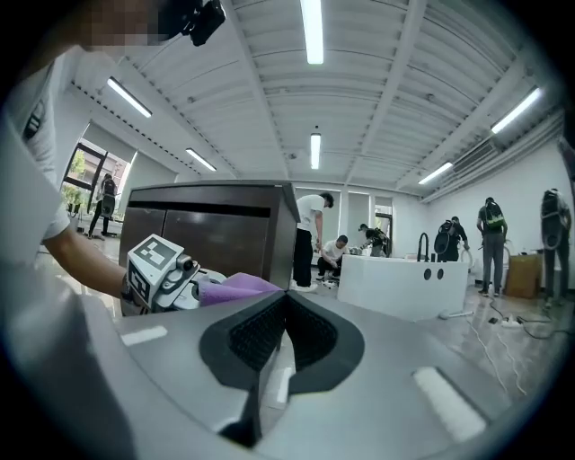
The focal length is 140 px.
(1) How long would a straight line from point (351, 224) to point (261, 223) be (metres)? Digits only.
Solution: 4.43
(2) is point (193, 245) behind point (358, 131) depth-wise
Solution: No.
(3) how far point (358, 131) from point (290, 106)
Answer in metres. Digits only.
Solution: 1.42
(4) Which one's further back, point (351, 224) or point (185, 123)?
Solution: point (351, 224)
(5) Tell me which of point (223, 177) and point (261, 223) is more distant from the lens.
Solution: point (223, 177)
(6) Length of the straight line joining point (185, 123) and point (223, 177) (metres)? Digits only.
Solution: 2.63
